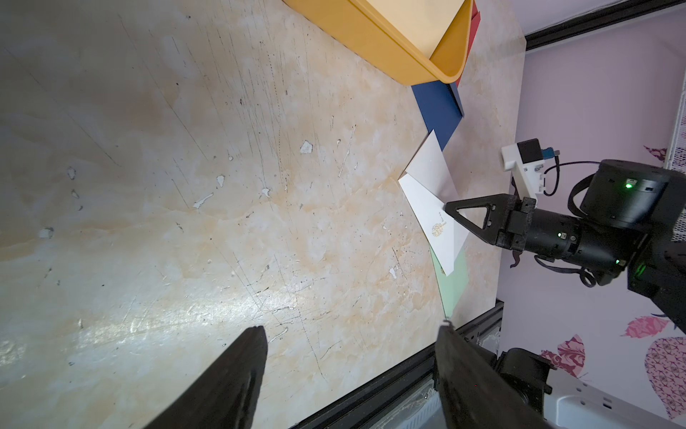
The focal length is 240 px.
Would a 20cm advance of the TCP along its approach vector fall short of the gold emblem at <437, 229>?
yes
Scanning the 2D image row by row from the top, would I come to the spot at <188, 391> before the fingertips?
no
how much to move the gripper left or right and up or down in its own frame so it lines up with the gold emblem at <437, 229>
right 15.9cm, then down 13.3cm
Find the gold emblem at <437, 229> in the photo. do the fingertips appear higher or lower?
lower
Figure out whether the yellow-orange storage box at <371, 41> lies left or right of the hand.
right
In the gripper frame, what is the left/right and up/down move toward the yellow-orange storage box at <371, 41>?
right 2.4cm, then up 11.5cm
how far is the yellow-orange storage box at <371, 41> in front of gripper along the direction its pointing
around 19.9cm
